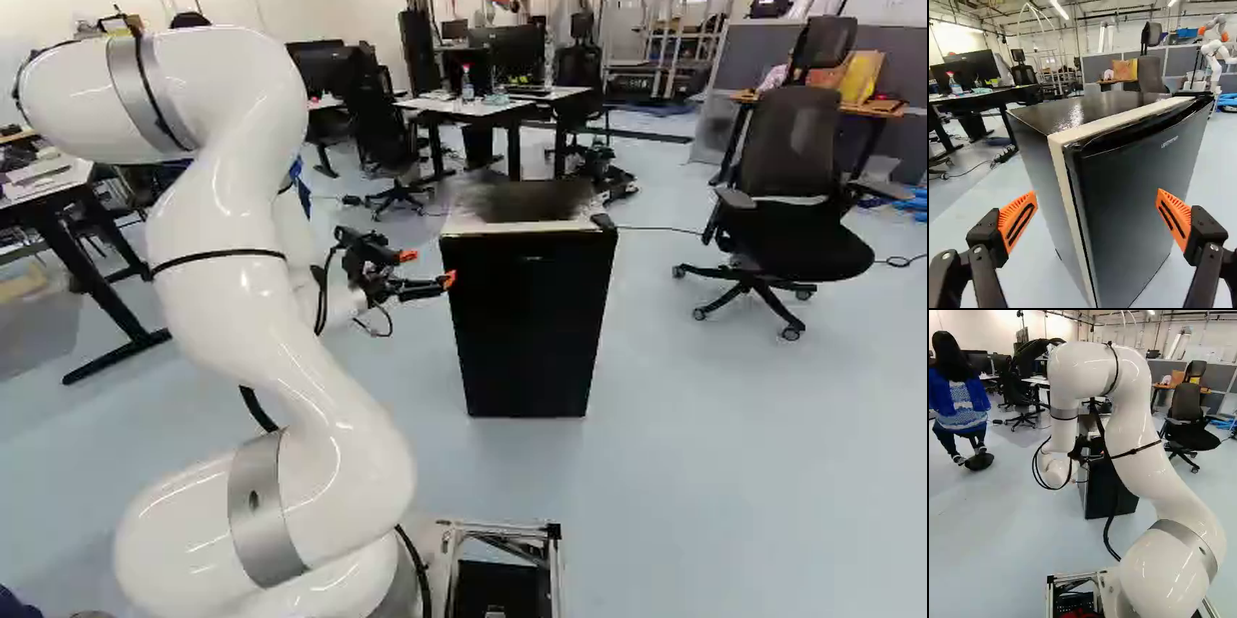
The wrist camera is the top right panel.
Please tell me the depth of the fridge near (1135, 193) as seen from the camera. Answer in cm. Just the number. 31
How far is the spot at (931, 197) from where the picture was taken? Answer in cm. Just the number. 156
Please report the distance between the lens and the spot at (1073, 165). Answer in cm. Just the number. 21
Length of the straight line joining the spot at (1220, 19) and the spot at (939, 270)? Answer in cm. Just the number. 457
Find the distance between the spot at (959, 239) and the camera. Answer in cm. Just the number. 106
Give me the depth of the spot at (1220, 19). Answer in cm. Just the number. 268
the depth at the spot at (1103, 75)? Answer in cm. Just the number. 320
